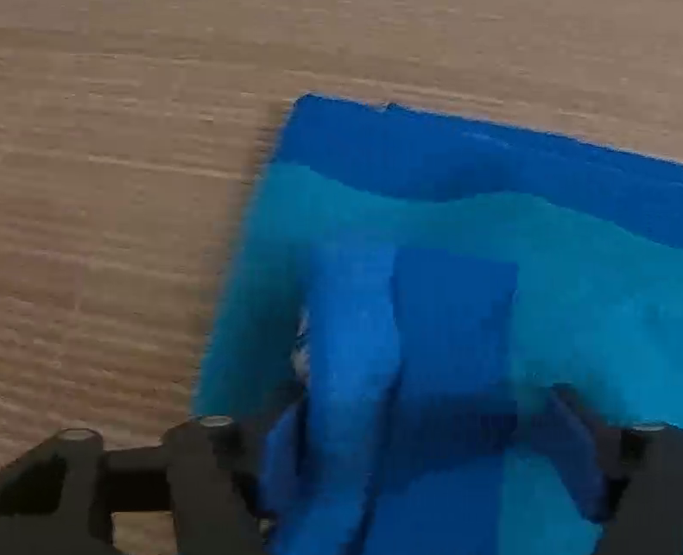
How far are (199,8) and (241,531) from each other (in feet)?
0.868

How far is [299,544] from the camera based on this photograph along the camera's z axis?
13.5 cm

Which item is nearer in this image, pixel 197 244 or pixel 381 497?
pixel 381 497

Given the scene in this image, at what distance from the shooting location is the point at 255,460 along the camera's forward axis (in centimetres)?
10.1

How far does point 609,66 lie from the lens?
267mm

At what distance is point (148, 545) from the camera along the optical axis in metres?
0.149

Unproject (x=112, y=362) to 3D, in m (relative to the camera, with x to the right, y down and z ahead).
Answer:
(-0.069, 0.026, 0.182)

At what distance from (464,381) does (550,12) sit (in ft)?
0.703

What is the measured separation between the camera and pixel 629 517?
7.0 centimetres

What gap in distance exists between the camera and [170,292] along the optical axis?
0.197 meters

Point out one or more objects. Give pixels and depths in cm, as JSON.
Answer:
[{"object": "wooden table", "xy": [47, 111], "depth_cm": 23.9}]

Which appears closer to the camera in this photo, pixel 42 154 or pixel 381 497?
pixel 381 497

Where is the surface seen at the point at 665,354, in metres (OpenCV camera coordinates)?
(0.095, 0.024, 0.172)

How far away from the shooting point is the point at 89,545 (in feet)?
0.221

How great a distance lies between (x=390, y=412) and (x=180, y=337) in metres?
0.069

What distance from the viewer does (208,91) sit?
0.247 m

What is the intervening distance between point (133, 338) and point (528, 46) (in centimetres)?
21.0
